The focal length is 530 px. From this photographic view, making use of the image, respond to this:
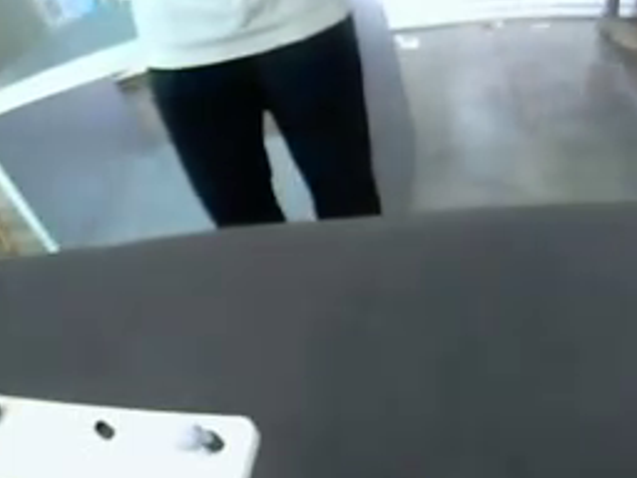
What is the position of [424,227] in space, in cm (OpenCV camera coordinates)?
(7.8, -0.9, 38.3)

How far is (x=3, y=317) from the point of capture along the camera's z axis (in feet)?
1.44

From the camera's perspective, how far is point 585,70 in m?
1.93

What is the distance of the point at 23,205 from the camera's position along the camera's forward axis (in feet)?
5.07

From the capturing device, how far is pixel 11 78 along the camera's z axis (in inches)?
51.41

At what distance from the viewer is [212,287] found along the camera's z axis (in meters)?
0.39

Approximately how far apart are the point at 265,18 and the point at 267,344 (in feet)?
2.09

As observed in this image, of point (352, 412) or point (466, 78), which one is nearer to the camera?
point (352, 412)

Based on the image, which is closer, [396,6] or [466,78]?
[466,78]

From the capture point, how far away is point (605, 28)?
2.20 m

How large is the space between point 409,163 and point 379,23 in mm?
464

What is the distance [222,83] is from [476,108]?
128.2 centimetres

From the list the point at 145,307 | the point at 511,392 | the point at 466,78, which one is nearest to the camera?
the point at 511,392

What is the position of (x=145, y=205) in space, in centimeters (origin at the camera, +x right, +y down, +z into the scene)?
(-63.7, -13.5, 189.2)

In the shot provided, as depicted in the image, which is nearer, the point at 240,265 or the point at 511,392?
the point at 511,392

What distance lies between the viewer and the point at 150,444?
0.29 m

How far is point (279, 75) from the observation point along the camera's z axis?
2.874ft

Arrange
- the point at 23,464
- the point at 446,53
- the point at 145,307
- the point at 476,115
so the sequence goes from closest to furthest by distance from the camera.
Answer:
the point at 23,464 < the point at 145,307 < the point at 476,115 < the point at 446,53

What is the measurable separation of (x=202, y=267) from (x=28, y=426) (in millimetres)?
185

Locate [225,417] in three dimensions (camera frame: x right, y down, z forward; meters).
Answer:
(-0.055, 0.107, 0.301)

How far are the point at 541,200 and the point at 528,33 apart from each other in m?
1.30

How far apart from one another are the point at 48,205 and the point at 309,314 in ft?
5.27

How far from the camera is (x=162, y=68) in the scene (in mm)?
869
